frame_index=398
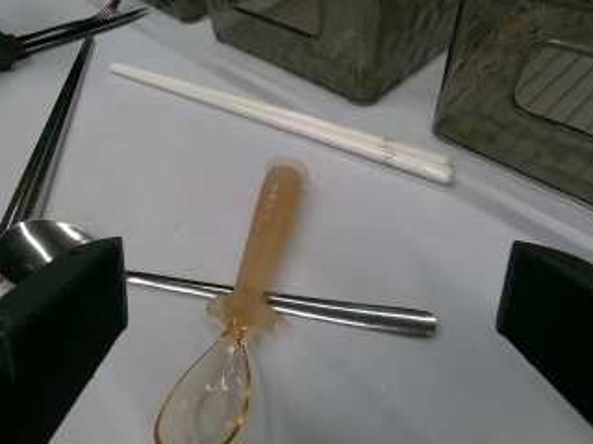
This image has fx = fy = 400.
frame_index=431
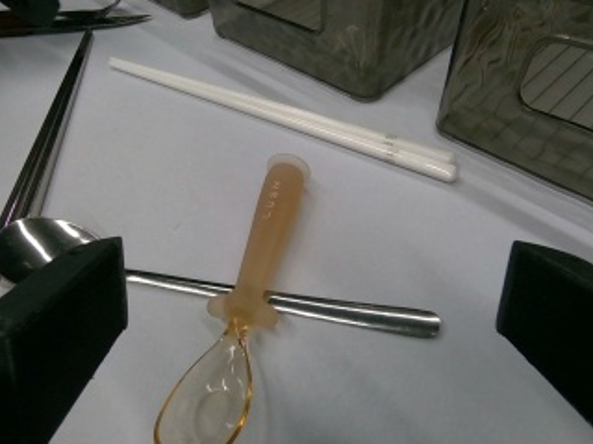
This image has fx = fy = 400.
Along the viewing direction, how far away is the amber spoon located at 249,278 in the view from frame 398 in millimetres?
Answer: Maybe 161 millimeters.
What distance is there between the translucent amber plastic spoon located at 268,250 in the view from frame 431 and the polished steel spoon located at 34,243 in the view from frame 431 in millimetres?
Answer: 101 millimeters or so.
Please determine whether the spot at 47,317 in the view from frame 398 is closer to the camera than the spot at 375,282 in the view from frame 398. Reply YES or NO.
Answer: YES
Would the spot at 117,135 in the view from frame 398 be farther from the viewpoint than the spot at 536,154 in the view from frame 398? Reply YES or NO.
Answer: YES
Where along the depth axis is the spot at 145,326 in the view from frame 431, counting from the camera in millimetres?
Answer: About 154 millimeters.
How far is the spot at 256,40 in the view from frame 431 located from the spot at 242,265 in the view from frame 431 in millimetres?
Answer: About 175 millimeters.
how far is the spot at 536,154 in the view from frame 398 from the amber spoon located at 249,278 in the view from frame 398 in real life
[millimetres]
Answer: It comes to 139 millimeters.
